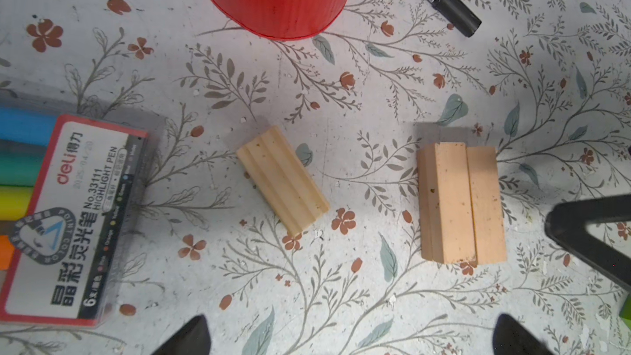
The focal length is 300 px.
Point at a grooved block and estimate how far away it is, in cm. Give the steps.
Pixel: (285, 182)
Edges: (255, 138), (311, 223)
Apparent span = √((311 − 255)² + (223 − 138)²) = 102 px
Physical span ≈ 5.9 cm
Distance from the camera = focal length × physical span ÷ apparent span = 300 × 5.9 ÷ 102 = 17.4 cm
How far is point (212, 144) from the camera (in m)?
0.183
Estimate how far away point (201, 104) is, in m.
0.184
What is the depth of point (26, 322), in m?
0.136
